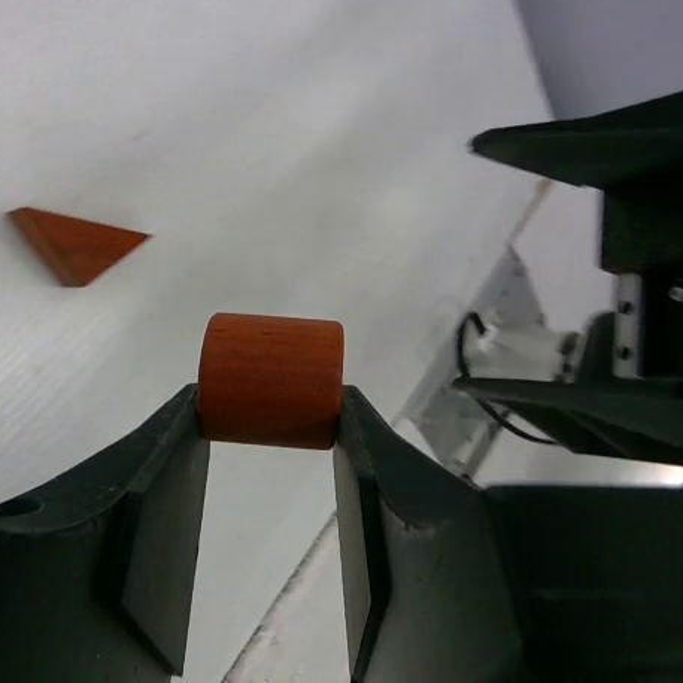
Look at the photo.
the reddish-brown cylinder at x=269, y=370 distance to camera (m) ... 0.133
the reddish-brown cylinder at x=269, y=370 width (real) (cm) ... 3.3
